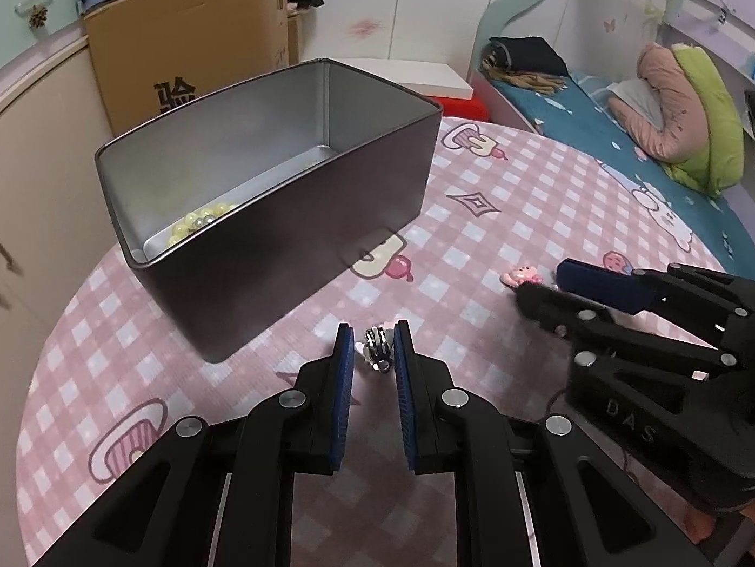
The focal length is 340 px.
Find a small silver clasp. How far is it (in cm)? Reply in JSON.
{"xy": [376, 348], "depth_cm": 12.9}
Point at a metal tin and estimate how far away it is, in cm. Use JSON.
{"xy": [290, 231], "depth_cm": 11.6}
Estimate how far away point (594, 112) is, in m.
1.115
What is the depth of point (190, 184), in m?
0.167
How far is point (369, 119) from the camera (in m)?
0.184
